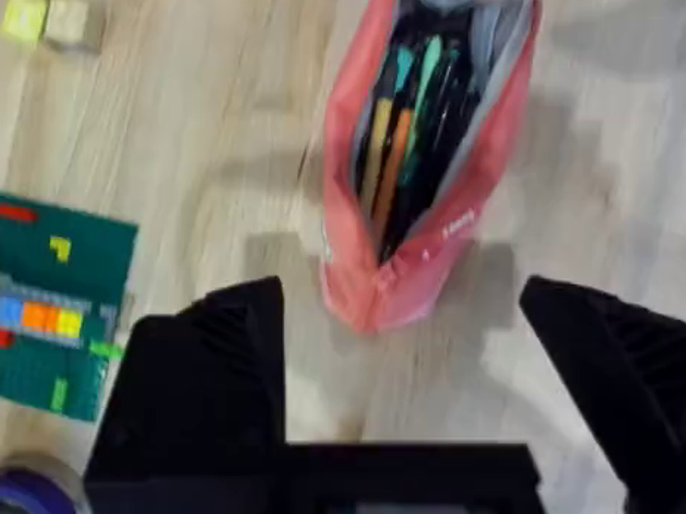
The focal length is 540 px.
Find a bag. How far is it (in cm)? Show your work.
Location: (382, 295)
Endpoints: (326, 120), (500, 175)
Size in pixels = √((500 - 326)² + (175 - 120)²) = 182 px
Actual size ≈ 10.4 cm
Distance = focal length · actual size / size in pixels = 540 · 10.4 / 182 = 30.9 cm
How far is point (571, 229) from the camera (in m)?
0.371
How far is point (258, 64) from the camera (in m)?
0.396
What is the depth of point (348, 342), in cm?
39.4
